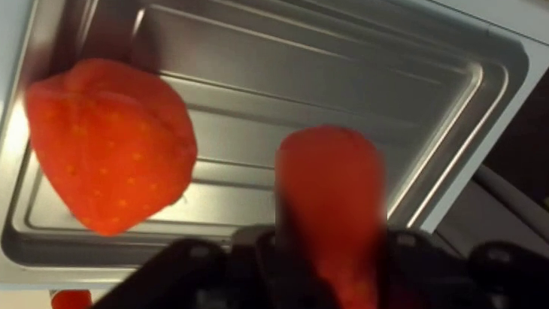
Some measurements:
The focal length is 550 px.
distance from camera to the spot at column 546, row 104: 2242mm.
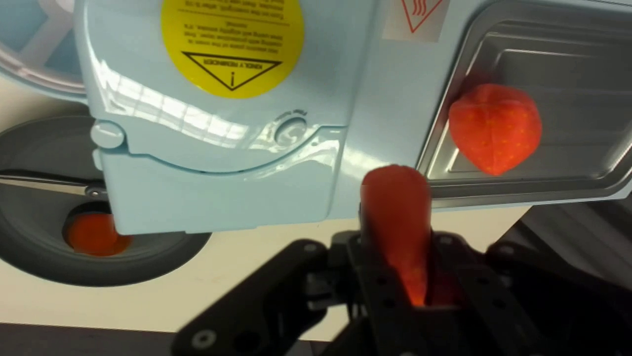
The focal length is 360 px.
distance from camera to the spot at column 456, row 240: 127mm.
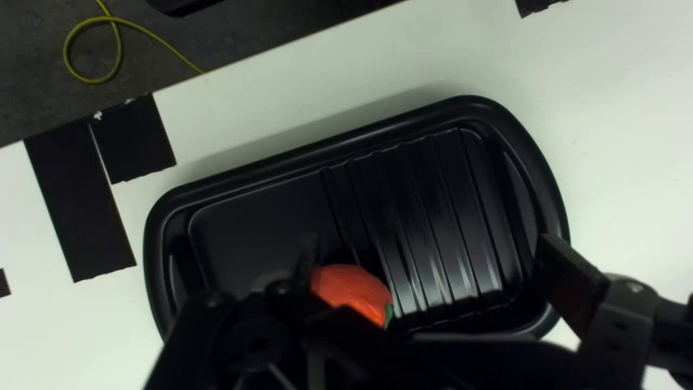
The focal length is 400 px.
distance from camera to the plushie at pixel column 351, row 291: 230mm.
